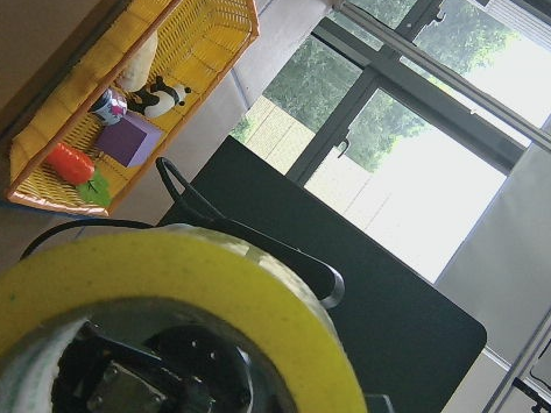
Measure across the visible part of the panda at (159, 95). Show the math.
True span ≈ 5.9 cm
Endpoints: (149, 118), (165, 83)
Apparent span = √((165 - 149)² + (118 - 83)²) = 38 px
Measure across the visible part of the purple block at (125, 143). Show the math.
True span ≈ 7.5 cm
Endpoints: (115, 158), (144, 117)
Apparent span = √((144 - 115)² + (158 - 117)²) = 50 px
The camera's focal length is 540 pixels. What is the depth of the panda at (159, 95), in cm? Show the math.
Distance = focal length · true span / apparent span = 540 · 5.9 / 38 = 83.8 cm
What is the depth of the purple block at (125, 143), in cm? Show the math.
Distance = focal length · true span / apparent span = 540 · 7.5 / 50 = 81.0 cm
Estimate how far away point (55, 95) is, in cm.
64.8
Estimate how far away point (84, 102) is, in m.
0.618
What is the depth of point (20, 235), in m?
0.807
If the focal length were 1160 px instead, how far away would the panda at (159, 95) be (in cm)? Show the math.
Distance = focal length · true span / apparent span = 1160 · 5.9 / 38 = 180.1 cm
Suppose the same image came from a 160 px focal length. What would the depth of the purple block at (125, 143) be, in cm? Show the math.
Distance = focal length · true span / apparent span = 160 · 7.5 / 50 = 24.0 cm
